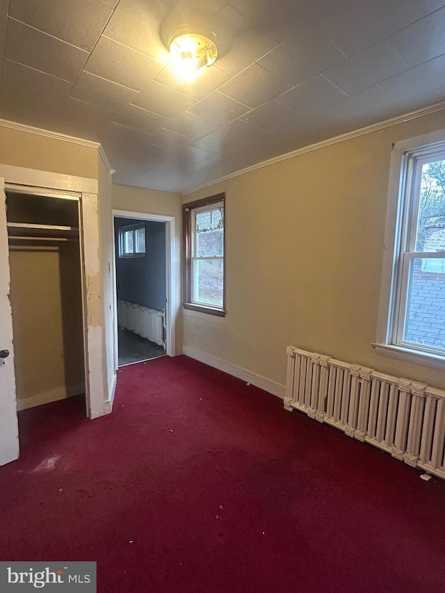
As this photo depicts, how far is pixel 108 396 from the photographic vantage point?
290cm

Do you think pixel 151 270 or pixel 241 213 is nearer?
pixel 241 213

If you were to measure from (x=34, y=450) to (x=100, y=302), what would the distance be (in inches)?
50.8

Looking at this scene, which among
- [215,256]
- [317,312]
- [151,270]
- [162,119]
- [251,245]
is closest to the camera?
[162,119]

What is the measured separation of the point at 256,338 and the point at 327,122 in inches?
88.7

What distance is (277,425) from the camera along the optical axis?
8.71ft

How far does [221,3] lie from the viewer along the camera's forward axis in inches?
46.0

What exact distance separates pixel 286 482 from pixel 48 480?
1.65 m

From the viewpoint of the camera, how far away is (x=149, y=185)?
3.97 m

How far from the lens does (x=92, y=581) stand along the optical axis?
1.33m

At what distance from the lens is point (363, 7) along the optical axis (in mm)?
1194

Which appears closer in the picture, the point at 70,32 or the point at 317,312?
the point at 70,32

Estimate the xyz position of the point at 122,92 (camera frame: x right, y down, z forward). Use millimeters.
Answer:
(-628, -1282, 1787)

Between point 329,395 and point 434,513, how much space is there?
0.99 metres

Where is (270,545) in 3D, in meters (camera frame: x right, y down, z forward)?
(0.25, 1.33, 1.52)

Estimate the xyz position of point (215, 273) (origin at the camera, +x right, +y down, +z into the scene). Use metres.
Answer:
(-0.11, -0.33, 4.09)

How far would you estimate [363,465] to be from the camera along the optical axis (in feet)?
6.96

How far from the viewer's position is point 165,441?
242cm

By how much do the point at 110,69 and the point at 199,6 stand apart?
2.16 feet

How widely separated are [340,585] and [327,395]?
1403 mm

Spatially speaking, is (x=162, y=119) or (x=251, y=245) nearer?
(x=162, y=119)

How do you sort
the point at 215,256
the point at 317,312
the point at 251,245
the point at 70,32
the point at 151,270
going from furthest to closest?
the point at 151,270, the point at 215,256, the point at 251,245, the point at 317,312, the point at 70,32

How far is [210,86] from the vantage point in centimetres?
173
